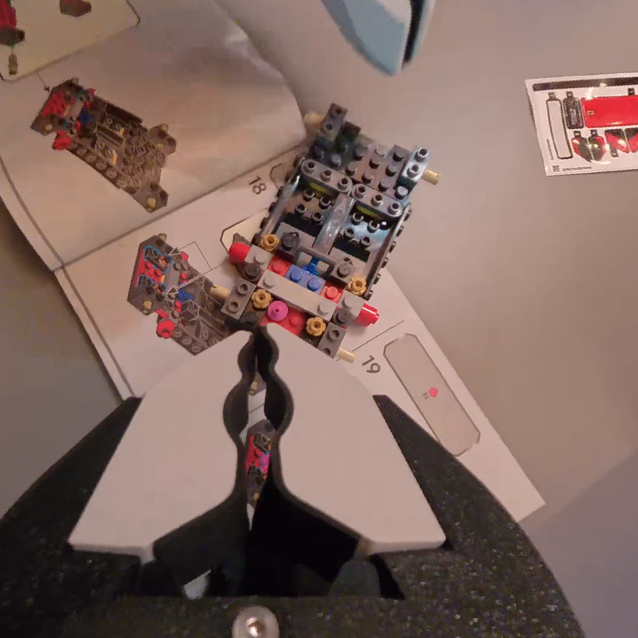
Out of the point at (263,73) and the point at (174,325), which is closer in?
point at (174,325)
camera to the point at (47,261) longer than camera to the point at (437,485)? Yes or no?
yes
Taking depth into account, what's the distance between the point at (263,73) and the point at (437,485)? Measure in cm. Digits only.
19.9
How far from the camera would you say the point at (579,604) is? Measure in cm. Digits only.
16.4
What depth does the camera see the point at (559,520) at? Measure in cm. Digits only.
17.2
